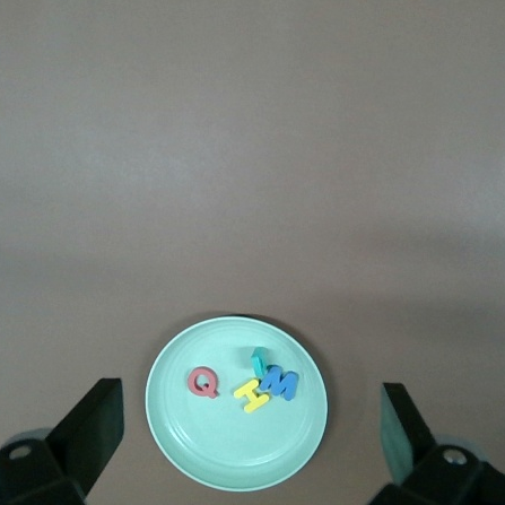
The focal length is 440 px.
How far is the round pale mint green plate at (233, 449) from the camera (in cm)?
48.6
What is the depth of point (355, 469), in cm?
50.1
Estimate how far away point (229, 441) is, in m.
0.502
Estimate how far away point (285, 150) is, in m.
0.475
